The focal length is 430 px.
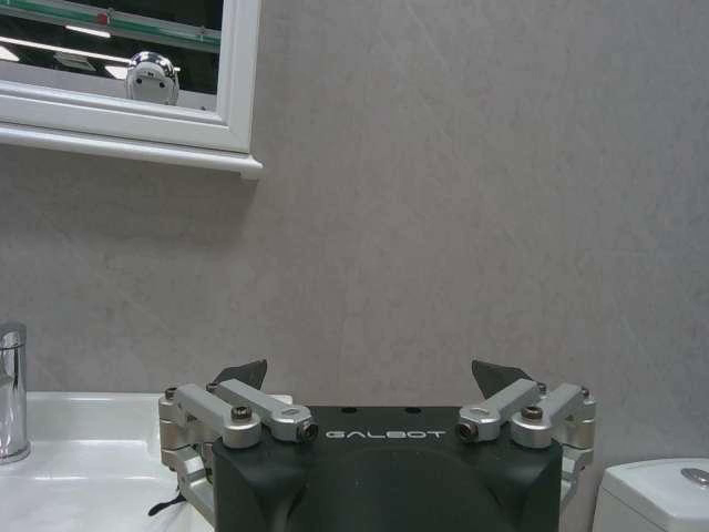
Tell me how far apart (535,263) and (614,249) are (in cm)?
15.6

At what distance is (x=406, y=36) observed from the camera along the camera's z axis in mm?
641

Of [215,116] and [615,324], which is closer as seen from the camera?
[215,116]

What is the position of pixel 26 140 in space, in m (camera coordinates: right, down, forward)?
(-0.376, -0.150, 0.504)

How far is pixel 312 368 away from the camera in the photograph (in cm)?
69.9

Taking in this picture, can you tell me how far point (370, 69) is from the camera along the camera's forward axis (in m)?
0.641

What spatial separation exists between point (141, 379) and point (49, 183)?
0.316m

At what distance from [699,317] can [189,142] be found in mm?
943

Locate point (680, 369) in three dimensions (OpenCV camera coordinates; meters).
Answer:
(0.640, 0.195, 0.823)

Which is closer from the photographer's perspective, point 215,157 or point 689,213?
point 215,157

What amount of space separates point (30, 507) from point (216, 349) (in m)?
0.282

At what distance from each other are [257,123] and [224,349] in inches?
13.59

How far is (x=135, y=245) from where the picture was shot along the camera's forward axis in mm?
628

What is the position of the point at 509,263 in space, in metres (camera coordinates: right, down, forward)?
(0.271, -0.009, 0.725)

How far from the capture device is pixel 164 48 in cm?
57.4

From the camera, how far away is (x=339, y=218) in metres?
0.668

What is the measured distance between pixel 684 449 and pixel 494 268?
0.570 metres

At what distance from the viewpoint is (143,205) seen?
2.033ft

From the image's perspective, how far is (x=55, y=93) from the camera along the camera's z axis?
502 mm

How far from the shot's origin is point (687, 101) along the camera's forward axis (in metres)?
0.753

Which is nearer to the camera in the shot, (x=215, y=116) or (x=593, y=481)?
(x=215, y=116)
